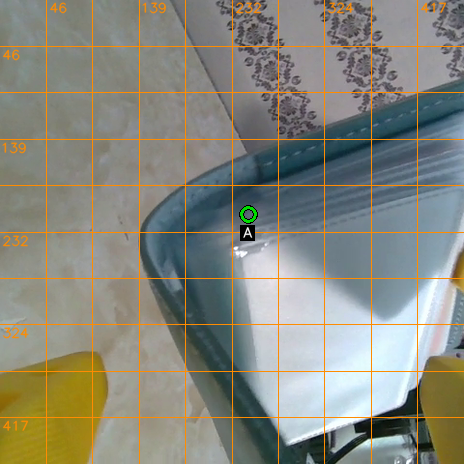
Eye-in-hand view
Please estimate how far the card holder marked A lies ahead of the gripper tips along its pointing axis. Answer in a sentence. The card holder marked A is 5 mm ahead.
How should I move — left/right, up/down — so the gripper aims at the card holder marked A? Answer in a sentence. That's 3 mm left and 41 mm up.
